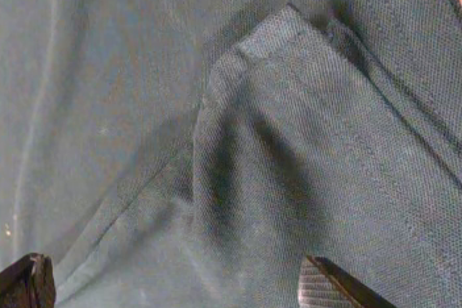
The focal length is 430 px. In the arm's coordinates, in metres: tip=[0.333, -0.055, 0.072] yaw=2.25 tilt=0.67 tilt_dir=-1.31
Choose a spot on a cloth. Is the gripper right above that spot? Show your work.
Cloth: at (156, 81)
Where the gripper would land: (306, 180)
Offset right in the picture ≈ -0.073 m
Offset up in the picture ≈ 0.033 m
Picture right, in the arm's axes = (cos(yaw), sin(yaw)) = (cos(2.25), sin(2.25)) = (-0.628, 0.778)
Picture up, in the arm's axes = (-sin(yaw), cos(yaw)) = (-0.778, -0.628)
Move = offset right * picture right + offset up * picture up = -0.073 * (-0.628, 0.778) + 0.033 * (-0.778, -0.628) = (0.020, -0.078) m
New position = tip + move = (0.333, -0.055) + (0.020, -0.078) = (0.353, -0.133) m
Length of the move = sqrt(0.020^2 + (-0.078)^2) = 0.081 m
Lined up (within 0.02 m)? 0.081 >= 0.02, so no
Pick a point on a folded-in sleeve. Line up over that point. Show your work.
Folded-in sleeve: at (286, 41)
Where the gripper would land: (306, 180)
Offset right in the picture ≈ -0.010 m
Offset up in the picture ≈ 0.052 m
Picture right, in the arm's axes = (cos(yaw), sin(yaw)) = (cos(2.25), sin(2.25)) = (-0.628, 0.778)
Picture up, in the arm's axes = (-sin(yaw), cos(yaw)) = (-0.778, -0.628)
Move = offset right * picture right + offset up * picture up = -0.010 * (-0.628, 0.778) + 0.052 * (-0.778, -0.628) = (-0.034, -0.040) m
New position = tip + move = (0.333, -0.055) + (-0.034, -0.040) = (0.299, -0.095) m
Length of the move = sqrt((-0.034)^2 + (-0.040)^2) = 0.052 m
Lined up before moving (within 0.02 m)? 0.052 >= 0.02, so no
